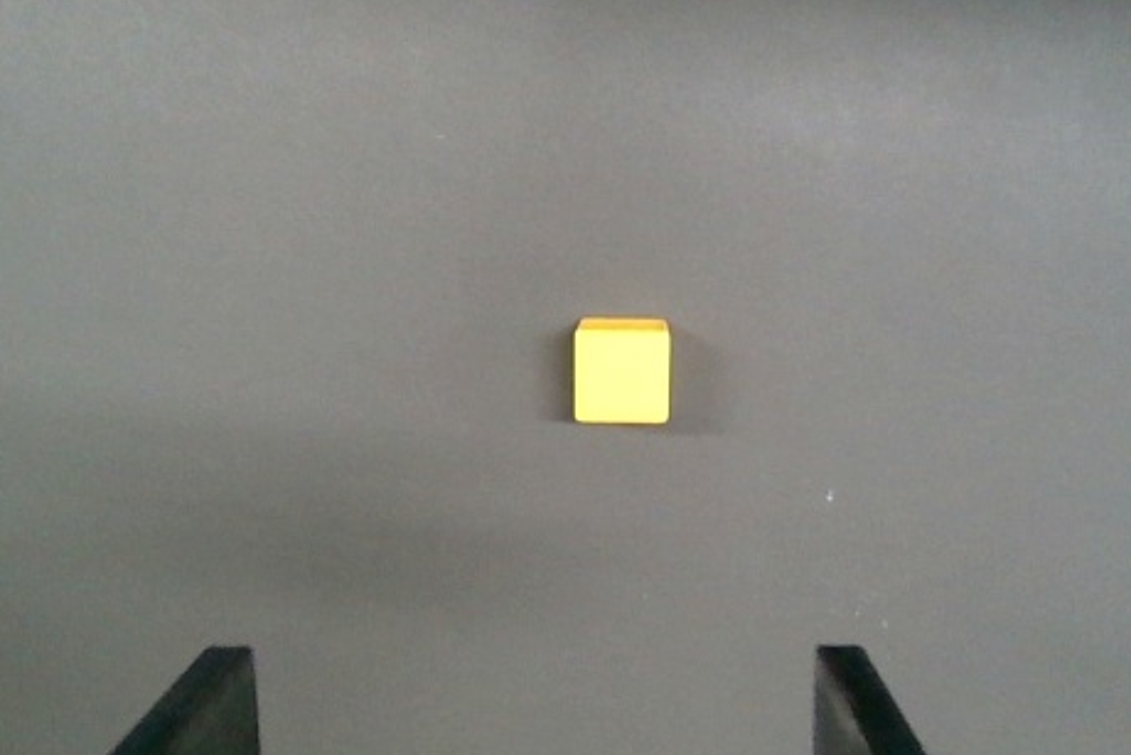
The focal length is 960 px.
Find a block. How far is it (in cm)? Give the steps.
Position in the image: (618, 352)
Endpoints: (574, 371), (669, 371)
Apparent size = 669 - 574 = 95 px
True size ≈ 5.1 cm
Distance from the camera = focal length * true size / apparent size = 960 * 5.1 / 95 = 51.5 cm
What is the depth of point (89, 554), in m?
0.590
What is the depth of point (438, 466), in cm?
57.1
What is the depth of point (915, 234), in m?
0.537
